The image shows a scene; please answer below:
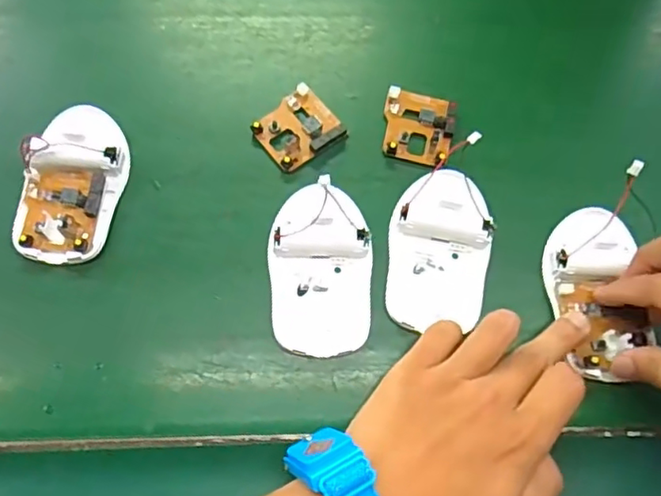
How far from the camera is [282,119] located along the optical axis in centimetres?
37.1

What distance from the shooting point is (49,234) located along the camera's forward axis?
0.325 m

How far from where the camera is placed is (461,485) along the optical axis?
10.21 inches

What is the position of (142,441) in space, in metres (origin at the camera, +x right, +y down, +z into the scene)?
(-0.097, 0.100, 0.300)

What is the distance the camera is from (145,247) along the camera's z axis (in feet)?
1.108

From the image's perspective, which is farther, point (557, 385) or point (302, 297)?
point (302, 297)

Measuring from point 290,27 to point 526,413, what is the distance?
28.9cm

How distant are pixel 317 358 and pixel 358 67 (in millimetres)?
201

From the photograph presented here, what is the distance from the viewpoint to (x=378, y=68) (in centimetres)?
40.2

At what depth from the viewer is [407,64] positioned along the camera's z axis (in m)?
0.412

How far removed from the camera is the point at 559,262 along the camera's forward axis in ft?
1.120

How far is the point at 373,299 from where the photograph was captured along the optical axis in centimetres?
33.3

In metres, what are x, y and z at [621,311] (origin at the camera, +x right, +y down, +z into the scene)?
(0.164, 0.036, 0.339)

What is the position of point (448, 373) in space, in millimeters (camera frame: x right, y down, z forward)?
(57, 60, 285)

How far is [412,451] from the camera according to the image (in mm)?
267

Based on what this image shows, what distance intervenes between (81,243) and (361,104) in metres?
0.194

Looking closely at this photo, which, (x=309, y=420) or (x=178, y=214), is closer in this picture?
(x=309, y=420)

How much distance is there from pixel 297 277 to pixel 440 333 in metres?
0.086

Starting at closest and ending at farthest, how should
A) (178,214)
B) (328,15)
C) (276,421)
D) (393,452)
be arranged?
(393,452) < (276,421) < (178,214) < (328,15)

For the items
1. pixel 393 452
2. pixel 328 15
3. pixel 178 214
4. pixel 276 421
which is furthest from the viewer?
pixel 328 15

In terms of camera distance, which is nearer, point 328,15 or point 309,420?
point 309,420

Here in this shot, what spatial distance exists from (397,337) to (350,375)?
34 millimetres

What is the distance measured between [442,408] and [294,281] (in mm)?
108
